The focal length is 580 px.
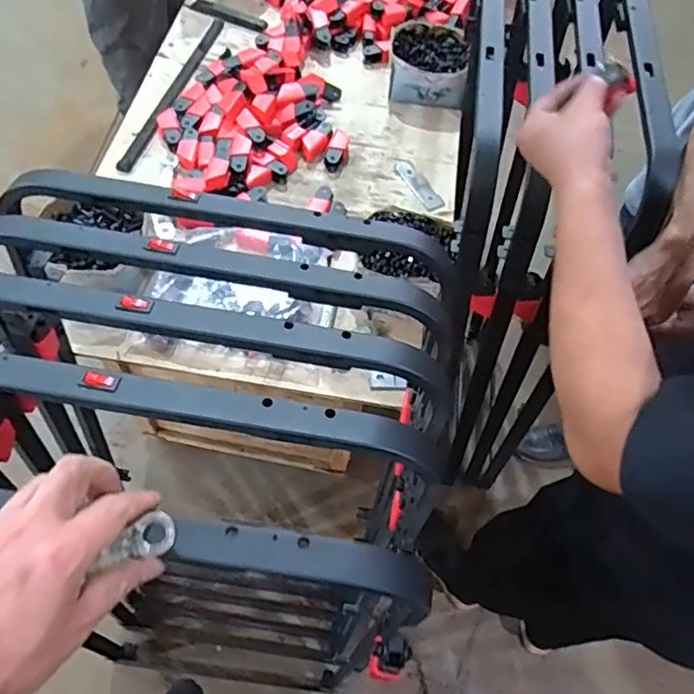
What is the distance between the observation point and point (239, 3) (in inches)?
50.00

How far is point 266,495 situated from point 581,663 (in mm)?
839

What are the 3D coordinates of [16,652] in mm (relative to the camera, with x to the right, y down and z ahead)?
(-174, 160, 307)

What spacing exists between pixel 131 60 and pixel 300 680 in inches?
69.82

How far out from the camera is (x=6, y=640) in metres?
0.306

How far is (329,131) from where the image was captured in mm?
1057

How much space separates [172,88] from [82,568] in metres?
0.992

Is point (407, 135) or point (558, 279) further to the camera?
point (407, 135)

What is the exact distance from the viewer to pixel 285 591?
4.463ft

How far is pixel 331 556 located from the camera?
40.8 centimetres

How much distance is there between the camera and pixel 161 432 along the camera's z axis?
146.7 cm

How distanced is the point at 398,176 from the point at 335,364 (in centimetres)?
62.8

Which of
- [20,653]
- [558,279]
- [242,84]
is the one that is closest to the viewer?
[20,653]

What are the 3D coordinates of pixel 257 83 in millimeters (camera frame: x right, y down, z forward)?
(-161, -473, 1049)

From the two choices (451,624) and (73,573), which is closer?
(73,573)

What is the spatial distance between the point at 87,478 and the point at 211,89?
2.944ft

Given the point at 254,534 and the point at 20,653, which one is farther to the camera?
the point at 254,534

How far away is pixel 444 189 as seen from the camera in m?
1.029

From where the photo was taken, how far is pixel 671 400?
43.4cm

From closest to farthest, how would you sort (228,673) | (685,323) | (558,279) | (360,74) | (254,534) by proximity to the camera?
1. (254,534)
2. (558,279)
3. (685,323)
4. (360,74)
5. (228,673)

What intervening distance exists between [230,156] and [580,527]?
75.7 centimetres

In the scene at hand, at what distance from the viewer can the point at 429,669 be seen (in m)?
1.333

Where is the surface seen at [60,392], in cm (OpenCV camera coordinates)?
(-22.6, 3.6, 46.1)
